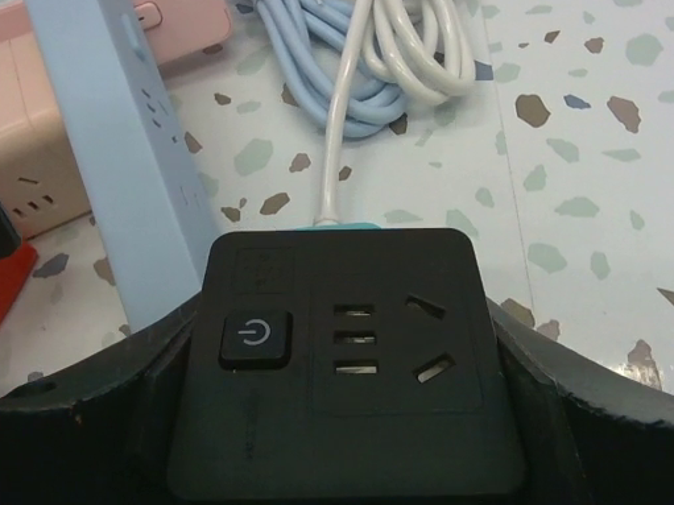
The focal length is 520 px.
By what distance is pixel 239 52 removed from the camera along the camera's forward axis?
23.8 cm

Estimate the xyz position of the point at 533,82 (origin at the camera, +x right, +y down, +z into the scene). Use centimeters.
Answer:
(8.5, -7.4, 22.0)

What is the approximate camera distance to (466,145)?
210 millimetres

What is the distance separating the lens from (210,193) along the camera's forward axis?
0.211m

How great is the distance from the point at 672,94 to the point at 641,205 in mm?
58

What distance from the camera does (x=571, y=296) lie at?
183 millimetres

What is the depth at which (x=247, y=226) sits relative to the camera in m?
0.203

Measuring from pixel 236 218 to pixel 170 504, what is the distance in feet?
0.423

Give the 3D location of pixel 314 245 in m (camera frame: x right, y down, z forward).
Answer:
(-0.005, -0.001, 0.113)

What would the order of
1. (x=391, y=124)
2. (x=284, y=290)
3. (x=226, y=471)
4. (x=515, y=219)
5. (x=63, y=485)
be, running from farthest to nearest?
(x=391, y=124)
(x=515, y=219)
(x=284, y=290)
(x=226, y=471)
(x=63, y=485)

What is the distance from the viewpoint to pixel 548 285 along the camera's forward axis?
185mm

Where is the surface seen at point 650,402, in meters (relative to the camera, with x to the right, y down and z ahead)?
(0.042, 0.020, 0.069)

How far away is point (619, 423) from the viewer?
0.058 meters

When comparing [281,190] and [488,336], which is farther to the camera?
[281,190]

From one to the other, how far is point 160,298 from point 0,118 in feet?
0.297

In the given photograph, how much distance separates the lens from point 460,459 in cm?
8.3

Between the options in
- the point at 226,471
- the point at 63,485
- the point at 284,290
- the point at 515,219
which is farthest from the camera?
the point at 515,219

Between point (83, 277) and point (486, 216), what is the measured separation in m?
0.156

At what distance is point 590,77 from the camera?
219mm

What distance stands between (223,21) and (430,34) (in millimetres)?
94
